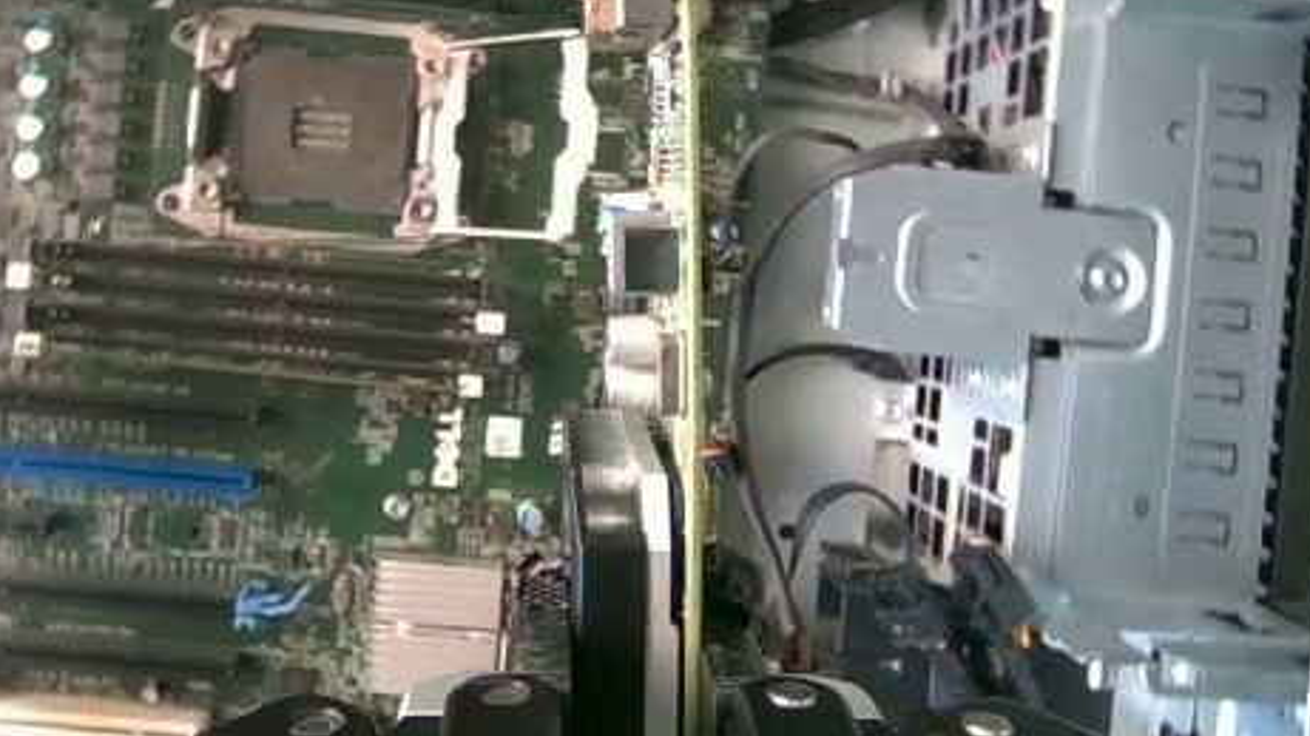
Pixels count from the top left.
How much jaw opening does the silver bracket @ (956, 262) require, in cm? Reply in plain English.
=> Close to 4.9 cm.
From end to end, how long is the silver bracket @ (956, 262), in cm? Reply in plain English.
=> Approximately 8.6 cm.
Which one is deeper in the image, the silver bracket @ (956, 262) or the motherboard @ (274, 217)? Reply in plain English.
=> The motherboard, I'd say.
